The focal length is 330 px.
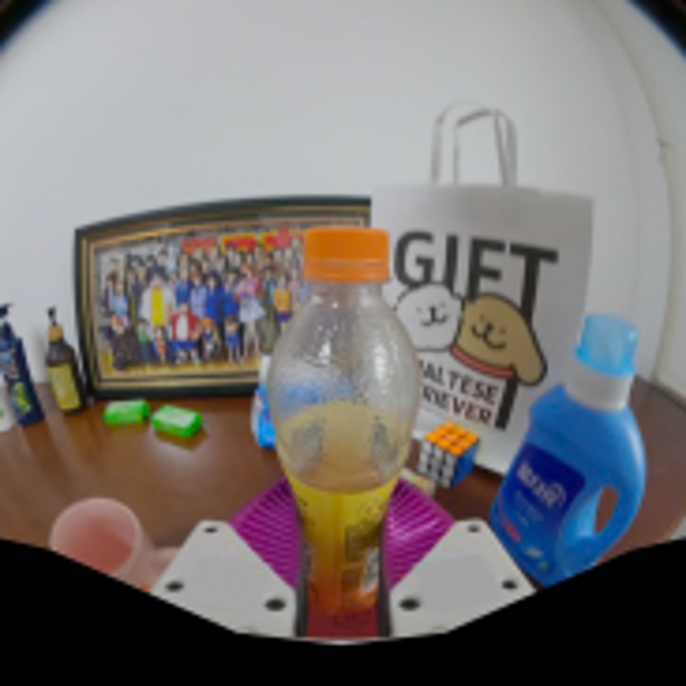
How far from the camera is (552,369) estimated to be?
300 millimetres

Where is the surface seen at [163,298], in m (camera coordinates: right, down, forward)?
(-0.331, -0.084, 0.535)

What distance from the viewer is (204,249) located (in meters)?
0.539

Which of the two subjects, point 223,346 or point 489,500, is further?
point 223,346

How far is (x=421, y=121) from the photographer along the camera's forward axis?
575 millimetres

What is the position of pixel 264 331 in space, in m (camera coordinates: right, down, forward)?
(-0.141, -0.020, 0.577)

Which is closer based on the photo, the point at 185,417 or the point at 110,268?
the point at 185,417

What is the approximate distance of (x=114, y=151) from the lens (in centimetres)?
47.0

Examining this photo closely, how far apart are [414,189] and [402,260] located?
9.9 cm

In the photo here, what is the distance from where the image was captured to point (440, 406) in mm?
421

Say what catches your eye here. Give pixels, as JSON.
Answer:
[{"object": "orange cap", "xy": [346, 256]}]

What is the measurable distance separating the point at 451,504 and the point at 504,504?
82 mm

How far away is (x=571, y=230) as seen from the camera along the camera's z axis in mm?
256

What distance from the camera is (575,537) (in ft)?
0.622

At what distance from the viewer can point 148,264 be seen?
1.712ft

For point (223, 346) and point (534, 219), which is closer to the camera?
point (534, 219)

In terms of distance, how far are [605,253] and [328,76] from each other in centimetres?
91.9

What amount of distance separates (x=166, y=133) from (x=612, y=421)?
807 millimetres
